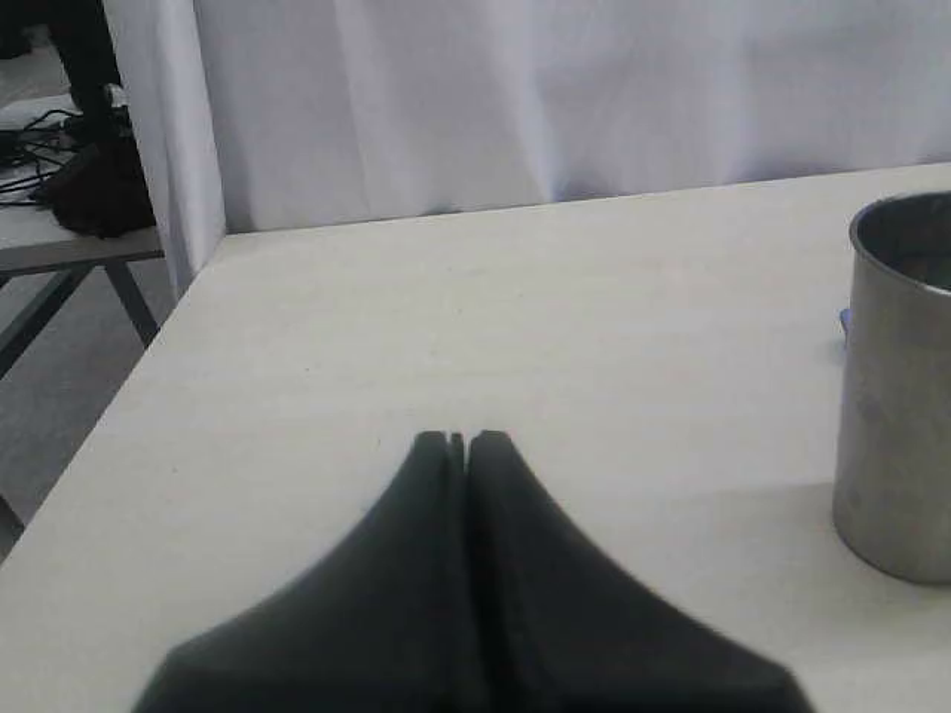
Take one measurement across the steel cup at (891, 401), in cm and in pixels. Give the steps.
Physical span ≈ 15.5 cm
Opposite edges: (891, 196), (891, 575)
Span in pixels = 575 - 196 = 379 px
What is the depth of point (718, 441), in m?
0.38
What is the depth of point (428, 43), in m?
0.59
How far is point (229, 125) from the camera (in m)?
0.63
